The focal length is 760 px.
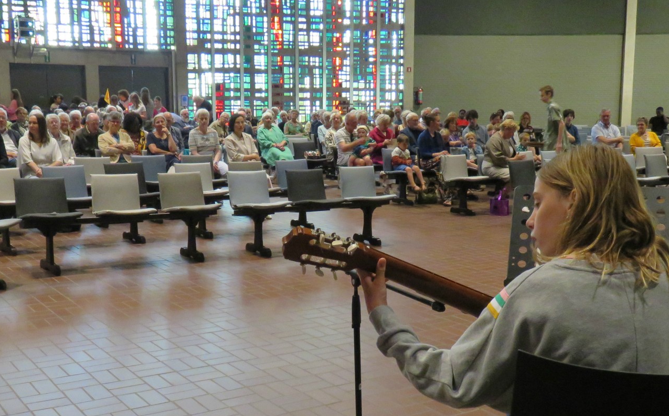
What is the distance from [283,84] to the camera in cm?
2577

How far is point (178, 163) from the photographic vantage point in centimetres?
1064

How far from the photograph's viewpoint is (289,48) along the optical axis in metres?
25.6

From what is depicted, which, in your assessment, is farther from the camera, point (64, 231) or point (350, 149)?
point (350, 149)

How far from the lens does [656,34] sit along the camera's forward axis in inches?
1039

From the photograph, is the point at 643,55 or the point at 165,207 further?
the point at 643,55

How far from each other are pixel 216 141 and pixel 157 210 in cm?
351

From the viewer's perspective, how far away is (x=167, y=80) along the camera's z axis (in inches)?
924

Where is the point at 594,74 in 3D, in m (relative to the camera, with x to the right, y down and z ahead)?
(8.93, -4.58, 26.65)

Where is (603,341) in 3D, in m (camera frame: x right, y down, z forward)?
(0.55, 0.28, 1.59)

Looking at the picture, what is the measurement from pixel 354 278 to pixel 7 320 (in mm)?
4607

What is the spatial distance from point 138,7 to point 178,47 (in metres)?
1.70

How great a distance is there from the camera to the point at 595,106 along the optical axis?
1058 inches

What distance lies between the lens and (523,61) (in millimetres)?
26582

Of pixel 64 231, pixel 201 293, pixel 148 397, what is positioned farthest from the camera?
pixel 64 231

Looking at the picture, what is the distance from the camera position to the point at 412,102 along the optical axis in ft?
86.1

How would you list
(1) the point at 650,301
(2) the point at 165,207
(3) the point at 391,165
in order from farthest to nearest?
1. (3) the point at 391,165
2. (2) the point at 165,207
3. (1) the point at 650,301

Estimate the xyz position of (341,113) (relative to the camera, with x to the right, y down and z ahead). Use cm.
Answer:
(16, -233, 1882)

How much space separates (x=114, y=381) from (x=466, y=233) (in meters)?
6.51

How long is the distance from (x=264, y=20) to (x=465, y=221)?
617 inches

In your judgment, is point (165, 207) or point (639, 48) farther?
point (639, 48)

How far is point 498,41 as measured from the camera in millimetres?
26482

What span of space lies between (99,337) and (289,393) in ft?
5.97
